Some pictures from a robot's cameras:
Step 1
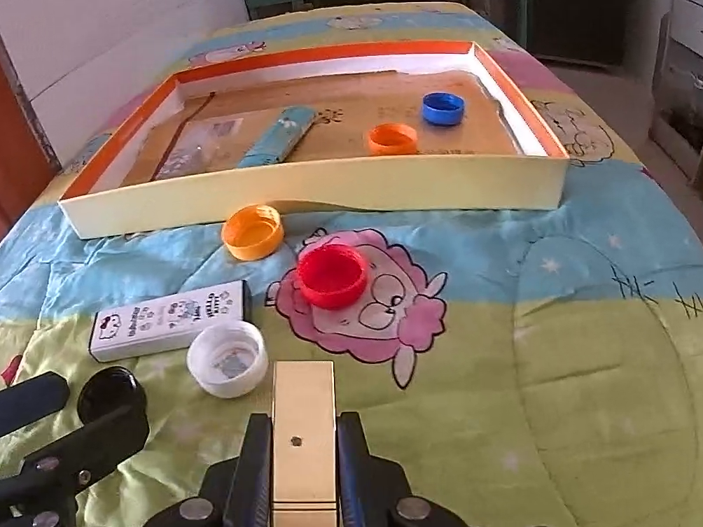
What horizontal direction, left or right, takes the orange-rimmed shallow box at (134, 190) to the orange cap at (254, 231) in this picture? right
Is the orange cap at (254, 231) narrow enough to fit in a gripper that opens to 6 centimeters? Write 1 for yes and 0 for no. 1
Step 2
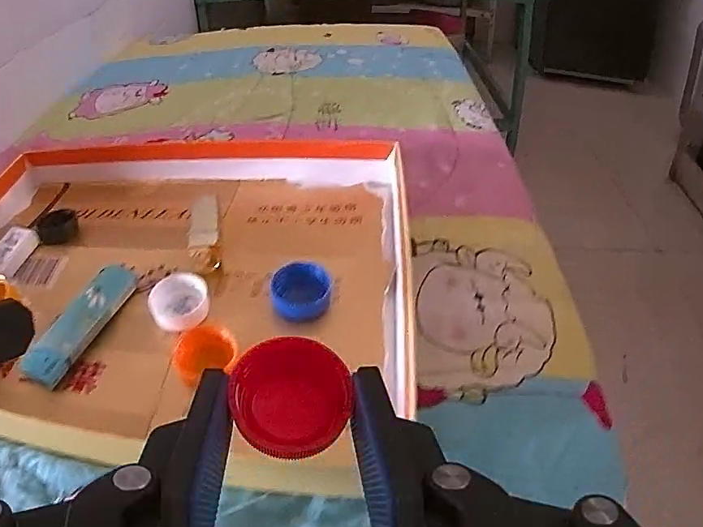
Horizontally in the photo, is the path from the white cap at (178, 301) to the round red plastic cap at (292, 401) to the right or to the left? right
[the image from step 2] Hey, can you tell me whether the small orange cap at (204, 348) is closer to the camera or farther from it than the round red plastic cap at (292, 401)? farther
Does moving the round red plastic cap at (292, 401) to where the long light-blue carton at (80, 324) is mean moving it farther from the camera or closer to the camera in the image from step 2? farther
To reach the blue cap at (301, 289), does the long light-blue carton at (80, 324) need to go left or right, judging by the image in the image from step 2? right
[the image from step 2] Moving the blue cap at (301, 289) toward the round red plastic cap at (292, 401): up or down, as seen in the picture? down
